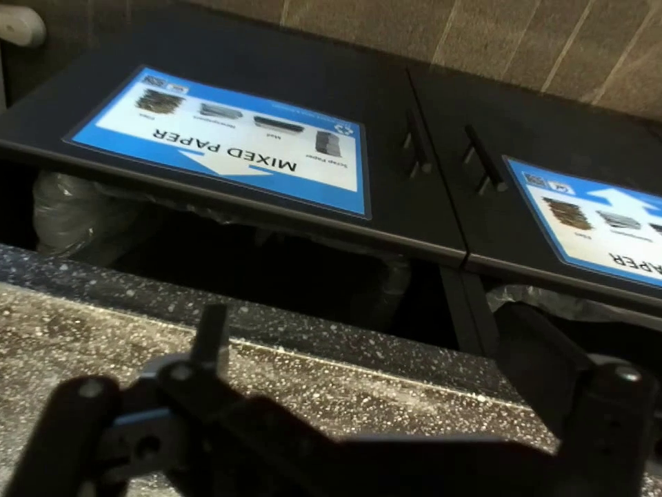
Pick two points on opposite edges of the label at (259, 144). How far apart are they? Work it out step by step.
Real size: about 28.5 cm
Edges: (105, 105), (366, 172)
Size in pixels = sqrt((366 - 105)^2 + (172 - 105)^2) = 269 px
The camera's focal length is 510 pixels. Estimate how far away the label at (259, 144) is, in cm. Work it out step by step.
Distance from the camera = focal length * real size / size in pixels = 510 * 28.5 / 269 = 54.0 cm
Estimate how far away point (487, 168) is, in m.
0.546
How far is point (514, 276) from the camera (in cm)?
46.5
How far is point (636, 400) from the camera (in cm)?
10.4
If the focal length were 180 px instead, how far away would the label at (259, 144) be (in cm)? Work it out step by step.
Distance from the camera = focal length * real size / size in pixels = 180 * 28.5 / 269 = 19.1 cm
